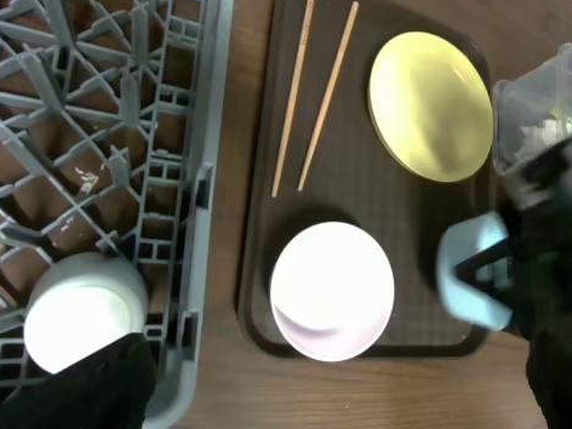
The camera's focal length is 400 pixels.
Query: am i left of the black tray near [362, 192]
Result: yes
Query: How much approach distance remains between the fingertips and the white bowl near [333, 278] (millimetres)? Tell me briefly.
Result: Looks like 248 mm.
Query: Approach-axis distance from fingertips to the black tray near [362, 192], please. Use millimetres. Tell me briefly.
Result: 321 mm in the pointing direction.
